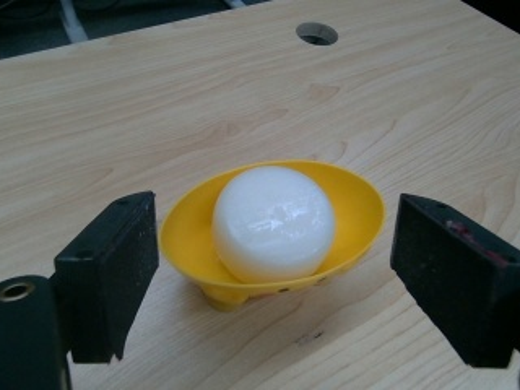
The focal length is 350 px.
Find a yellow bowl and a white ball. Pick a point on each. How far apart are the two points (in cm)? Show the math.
Yellow bowl: at (186, 244), depth ≈ 19.5 cm
White ball: at (272, 228), depth ≈ 17.5 cm
Difference in the image plane ≈ 4.7 cm
Depth difference = 19.5 − 17.5 = 2.0 cm
Straight-line distance = √(difference in the image plane² + depth difference²) = √(4.7² + 2.0²) = 5.1 cm
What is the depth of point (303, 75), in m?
0.358
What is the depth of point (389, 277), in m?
0.236
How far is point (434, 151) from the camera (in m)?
0.310
